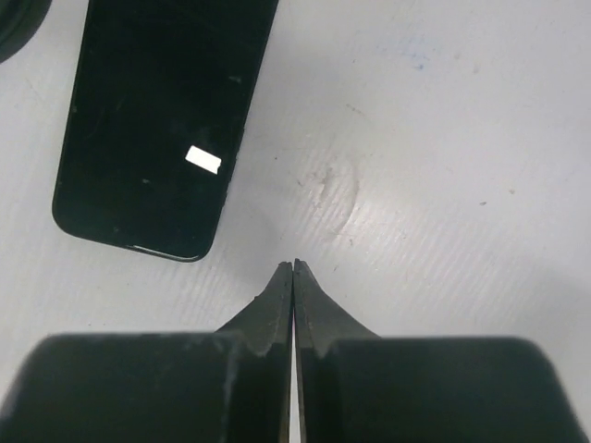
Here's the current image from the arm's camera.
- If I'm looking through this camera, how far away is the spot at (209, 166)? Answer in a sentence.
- The range from the camera to the spot at (209, 166) is 16.6 centimetres.
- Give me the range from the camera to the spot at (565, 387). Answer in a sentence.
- Judging by eye, the spot at (565, 387) is 22.2 centimetres from the camera.
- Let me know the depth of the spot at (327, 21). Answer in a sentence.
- The camera sees the spot at (327, 21) at a depth of 16.4 centimetres.
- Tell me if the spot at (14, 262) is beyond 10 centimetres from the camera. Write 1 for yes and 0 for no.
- 1
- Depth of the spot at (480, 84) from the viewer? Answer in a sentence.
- Measured from the camera, the spot at (480, 84) is 17.7 centimetres away.
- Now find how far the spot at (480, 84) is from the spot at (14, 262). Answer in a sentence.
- The Euclidean distance from the spot at (14, 262) to the spot at (480, 84) measures 24.3 centimetres.
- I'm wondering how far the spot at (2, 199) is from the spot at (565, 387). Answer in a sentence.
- A string stretched from the spot at (565, 387) to the spot at (2, 199) would measure 33.0 centimetres.
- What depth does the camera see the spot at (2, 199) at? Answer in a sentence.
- Looking through the camera, the spot at (2, 199) is about 16.5 centimetres away.
